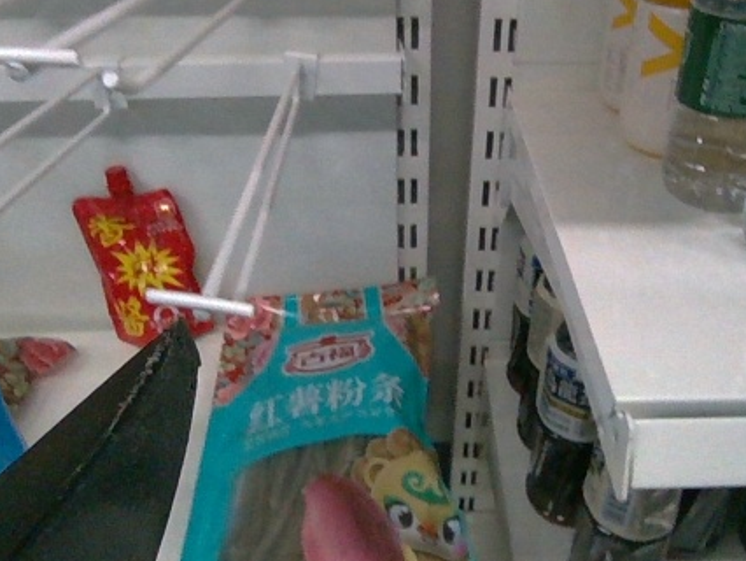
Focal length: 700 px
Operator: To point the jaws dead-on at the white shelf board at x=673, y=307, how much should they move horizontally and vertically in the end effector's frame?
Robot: right by 11.3 centimetres; down by 14.7 centimetres
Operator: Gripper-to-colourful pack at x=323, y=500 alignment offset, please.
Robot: left by 7.4 centimetres; down by 33.6 centimetres
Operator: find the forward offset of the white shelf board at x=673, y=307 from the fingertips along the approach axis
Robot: about 19.0 centimetres
